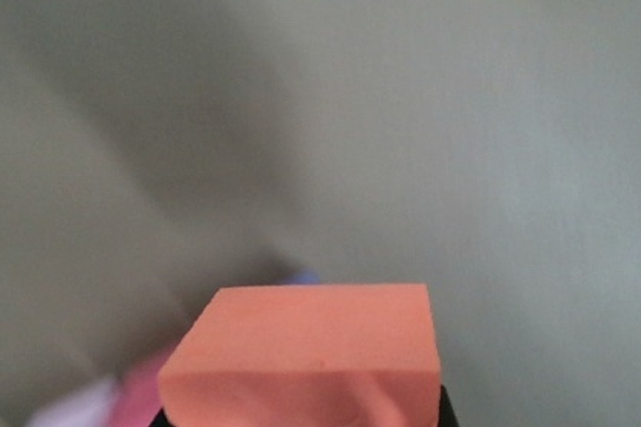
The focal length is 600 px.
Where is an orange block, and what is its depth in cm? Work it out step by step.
Position in the image: (302, 391)
Edge pixels: (176, 426), (435, 426)
Size in the image = 435 - 176 = 259 px
True size ≈ 5.8 cm
Distance = focal length * true size / size in the image = 600 * 5.8 / 259 = 13.4 cm
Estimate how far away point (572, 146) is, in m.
0.297
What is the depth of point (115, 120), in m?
0.290
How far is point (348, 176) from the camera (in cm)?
30.2
